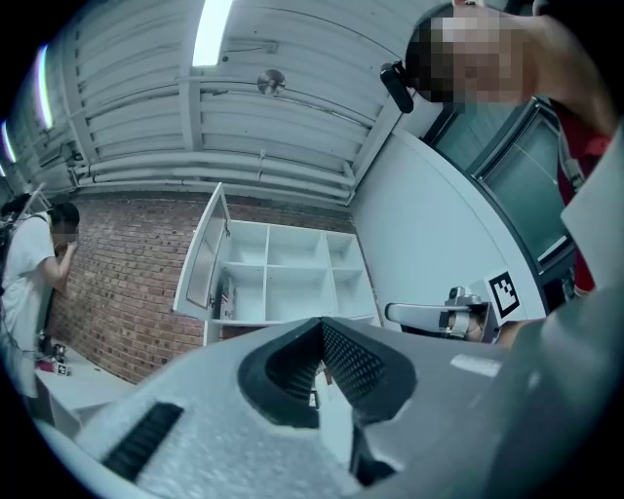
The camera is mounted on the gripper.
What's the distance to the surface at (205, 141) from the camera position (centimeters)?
The surface at (205, 141) appears at a camera distance of 116.2 cm.
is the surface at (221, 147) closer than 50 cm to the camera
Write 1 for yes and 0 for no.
0
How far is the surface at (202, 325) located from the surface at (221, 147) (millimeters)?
The surface at (202, 325) and the surface at (221, 147) are 1711 mm apart.
